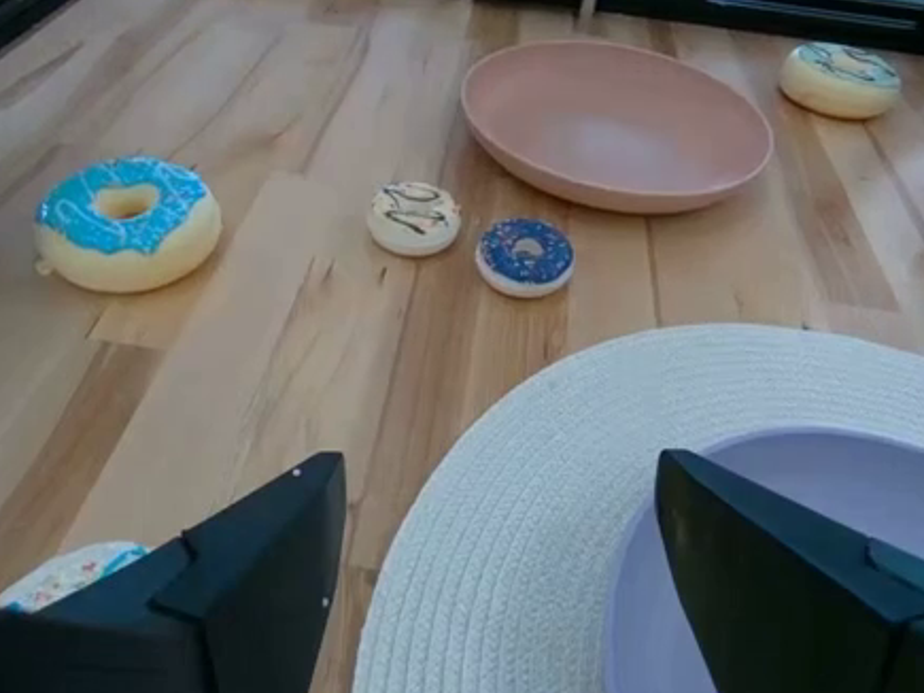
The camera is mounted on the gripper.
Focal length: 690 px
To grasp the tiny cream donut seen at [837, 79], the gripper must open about 8.1 centimetres.
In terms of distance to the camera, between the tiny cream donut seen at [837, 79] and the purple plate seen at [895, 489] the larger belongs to the tiny cream donut.
